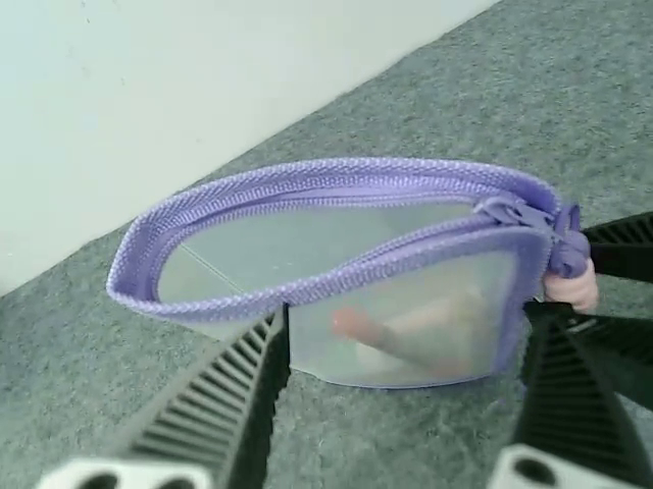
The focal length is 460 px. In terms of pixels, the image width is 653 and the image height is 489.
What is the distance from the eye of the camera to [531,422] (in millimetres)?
81

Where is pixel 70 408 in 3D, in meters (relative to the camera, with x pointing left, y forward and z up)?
(0.201, 0.366, -0.129)

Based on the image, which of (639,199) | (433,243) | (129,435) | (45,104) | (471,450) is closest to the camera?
(129,435)

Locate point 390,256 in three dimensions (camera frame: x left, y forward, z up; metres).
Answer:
(-0.016, 0.115, -0.003)

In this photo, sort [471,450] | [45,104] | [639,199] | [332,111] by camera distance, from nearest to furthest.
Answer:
[471,450], [639,199], [45,104], [332,111]

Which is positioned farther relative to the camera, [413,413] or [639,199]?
[639,199]

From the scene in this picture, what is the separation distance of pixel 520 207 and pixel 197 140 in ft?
1.38

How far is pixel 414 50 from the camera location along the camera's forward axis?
1.770 ft

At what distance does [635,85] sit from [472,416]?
328mm

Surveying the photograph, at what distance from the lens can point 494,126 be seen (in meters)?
0.42

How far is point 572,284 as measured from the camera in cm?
14.4

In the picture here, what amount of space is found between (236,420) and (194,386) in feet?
0.04

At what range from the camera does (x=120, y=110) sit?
431mm

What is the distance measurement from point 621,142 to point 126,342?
0.44 m

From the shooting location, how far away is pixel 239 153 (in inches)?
20.21

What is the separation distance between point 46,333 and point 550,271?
0.44 meters

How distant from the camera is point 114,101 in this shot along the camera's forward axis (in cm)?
42.4

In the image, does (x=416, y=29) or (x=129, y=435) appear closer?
(x=129, y=435)

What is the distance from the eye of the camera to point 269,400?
0.10 metres

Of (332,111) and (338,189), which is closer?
(338,189)

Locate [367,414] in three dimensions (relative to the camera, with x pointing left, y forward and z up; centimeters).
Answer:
(-2.7, 29.5, -10.8)

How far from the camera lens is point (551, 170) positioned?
0.37 m

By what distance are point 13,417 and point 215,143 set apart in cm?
31.0
